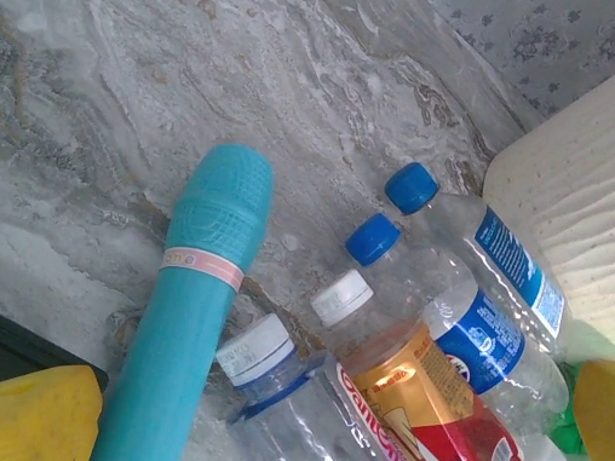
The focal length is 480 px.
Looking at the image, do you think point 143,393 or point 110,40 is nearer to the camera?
point 143,393

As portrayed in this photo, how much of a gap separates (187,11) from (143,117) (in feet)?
0.299

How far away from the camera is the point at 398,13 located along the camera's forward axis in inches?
17.27

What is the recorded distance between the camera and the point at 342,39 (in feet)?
1.234

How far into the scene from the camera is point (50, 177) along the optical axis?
22.2 centimetres

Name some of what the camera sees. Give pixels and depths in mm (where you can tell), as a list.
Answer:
- red-labelled bottle [443, 418]: 217 mm
- white-capped clear bottle [299, 418]

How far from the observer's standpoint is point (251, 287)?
0.257 m

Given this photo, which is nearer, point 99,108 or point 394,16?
point 99,108

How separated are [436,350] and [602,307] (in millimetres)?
161

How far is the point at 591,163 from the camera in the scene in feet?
1.013

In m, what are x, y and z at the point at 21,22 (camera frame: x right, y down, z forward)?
(-0.145, -0.105, 0.240)

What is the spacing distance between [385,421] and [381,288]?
0.232 ft

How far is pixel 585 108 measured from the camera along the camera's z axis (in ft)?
1.110

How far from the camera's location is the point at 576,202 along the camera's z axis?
1.024 feet

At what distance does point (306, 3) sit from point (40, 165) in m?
0.244

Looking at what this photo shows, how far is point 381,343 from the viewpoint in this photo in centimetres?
22.7

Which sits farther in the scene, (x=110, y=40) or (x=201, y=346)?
(x=110, y=40)

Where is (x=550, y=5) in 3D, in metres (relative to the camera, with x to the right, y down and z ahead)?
(0.252, -0.234, 0.471)
